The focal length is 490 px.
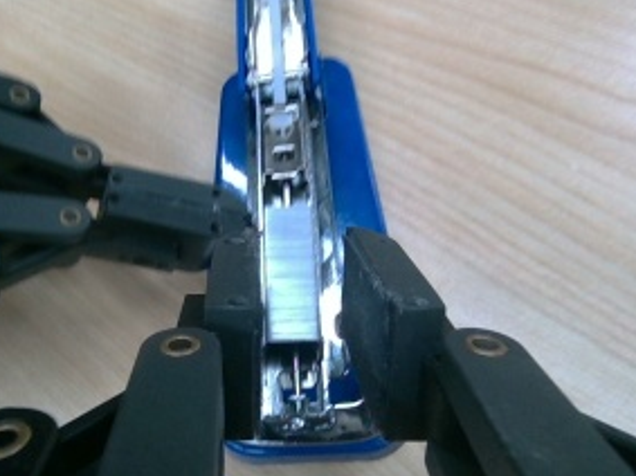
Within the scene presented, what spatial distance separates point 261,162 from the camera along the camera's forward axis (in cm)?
13.6

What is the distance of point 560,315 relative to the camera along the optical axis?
0.483 feet

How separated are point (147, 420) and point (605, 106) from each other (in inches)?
7.10

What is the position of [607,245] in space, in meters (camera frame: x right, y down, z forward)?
(0.086, 0.002, 0.155)

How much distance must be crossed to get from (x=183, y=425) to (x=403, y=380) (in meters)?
0.04

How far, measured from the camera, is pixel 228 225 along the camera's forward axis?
122mm

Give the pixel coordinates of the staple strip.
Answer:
(291, 272)

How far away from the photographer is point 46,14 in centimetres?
21.9

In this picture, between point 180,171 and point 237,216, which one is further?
point 180,171

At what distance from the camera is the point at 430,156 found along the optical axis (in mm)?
172

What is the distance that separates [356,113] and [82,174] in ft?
0.30

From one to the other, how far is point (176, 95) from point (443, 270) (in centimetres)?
12.3

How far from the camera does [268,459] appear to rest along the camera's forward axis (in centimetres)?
12.9

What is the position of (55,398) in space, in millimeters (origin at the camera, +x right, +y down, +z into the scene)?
(-84, 51, 147)

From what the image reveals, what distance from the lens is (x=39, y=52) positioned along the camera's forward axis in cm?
20.9

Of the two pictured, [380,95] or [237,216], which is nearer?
[237,216]

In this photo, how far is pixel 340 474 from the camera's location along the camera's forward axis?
13.3 cm

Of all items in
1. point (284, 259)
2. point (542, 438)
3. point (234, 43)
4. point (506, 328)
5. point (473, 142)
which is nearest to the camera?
point (542, 438)
